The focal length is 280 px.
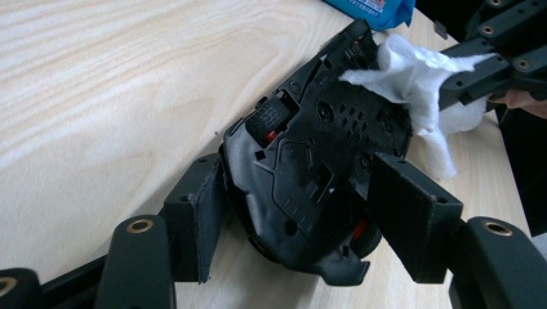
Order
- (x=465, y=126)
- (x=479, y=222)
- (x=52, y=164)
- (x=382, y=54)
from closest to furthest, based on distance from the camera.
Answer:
1. (x=479, y=222)
2. (x=52, y=164)
3. (x=382, y=54)
4. (x=465, y=126)

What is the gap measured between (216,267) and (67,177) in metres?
0.057

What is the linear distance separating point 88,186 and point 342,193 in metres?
0.084

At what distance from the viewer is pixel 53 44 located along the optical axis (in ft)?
0.371

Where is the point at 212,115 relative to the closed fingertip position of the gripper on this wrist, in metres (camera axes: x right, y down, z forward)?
(-0.038, -0.026, 0.017)

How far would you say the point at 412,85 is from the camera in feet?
0.419

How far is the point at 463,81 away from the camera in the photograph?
135 mm

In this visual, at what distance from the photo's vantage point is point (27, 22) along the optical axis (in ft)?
0.371

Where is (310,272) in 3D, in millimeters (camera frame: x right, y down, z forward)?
(11, 35, 84)

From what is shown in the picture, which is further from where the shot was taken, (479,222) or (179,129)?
(179,129)

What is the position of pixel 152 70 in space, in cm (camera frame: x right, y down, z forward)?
(-5.6, -3.9, 12.9)

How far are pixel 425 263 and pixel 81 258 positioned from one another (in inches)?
3.67

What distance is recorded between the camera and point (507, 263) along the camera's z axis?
1.96 inches

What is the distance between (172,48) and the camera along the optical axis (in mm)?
143

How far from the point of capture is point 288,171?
0.089m

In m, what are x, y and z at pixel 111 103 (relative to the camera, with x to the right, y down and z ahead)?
(-0.064, -0.020, 0.111)

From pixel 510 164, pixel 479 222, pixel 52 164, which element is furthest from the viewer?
pixel 510 164

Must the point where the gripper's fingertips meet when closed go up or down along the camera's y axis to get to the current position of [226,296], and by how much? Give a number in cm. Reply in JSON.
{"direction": "down", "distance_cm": 4.0}

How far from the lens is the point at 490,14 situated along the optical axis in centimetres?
16.3

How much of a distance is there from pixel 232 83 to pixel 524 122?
0.307 m

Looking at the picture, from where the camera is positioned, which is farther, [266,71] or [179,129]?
[266,71]

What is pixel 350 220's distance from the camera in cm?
9.3

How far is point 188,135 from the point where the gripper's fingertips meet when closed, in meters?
0.048

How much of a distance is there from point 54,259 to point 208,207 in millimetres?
47

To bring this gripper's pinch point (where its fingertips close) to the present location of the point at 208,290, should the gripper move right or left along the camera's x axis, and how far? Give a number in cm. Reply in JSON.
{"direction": "left", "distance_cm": 3.1}

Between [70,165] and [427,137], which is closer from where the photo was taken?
[70,165]

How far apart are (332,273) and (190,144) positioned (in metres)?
0.074
